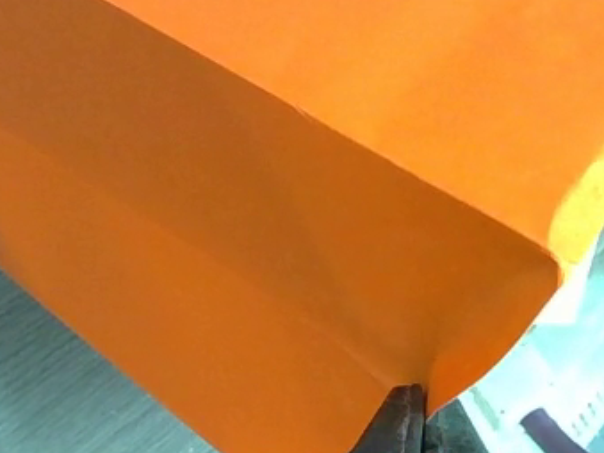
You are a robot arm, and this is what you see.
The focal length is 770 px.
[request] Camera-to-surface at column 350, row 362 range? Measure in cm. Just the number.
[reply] 14.9
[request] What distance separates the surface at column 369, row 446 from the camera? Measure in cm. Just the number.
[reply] 10.5
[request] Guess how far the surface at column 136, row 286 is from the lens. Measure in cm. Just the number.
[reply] 19.9
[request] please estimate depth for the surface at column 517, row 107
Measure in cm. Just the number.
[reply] 11.4
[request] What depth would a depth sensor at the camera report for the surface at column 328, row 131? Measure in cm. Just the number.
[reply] 11.6
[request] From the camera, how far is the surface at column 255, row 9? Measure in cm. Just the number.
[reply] 12.9
